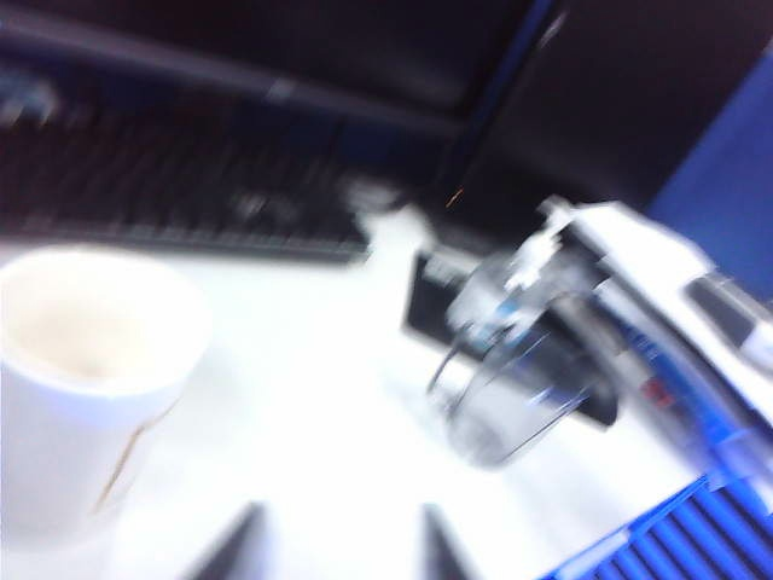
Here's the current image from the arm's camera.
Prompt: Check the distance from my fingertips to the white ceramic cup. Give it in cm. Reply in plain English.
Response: The gap is 14.5 centimeters.

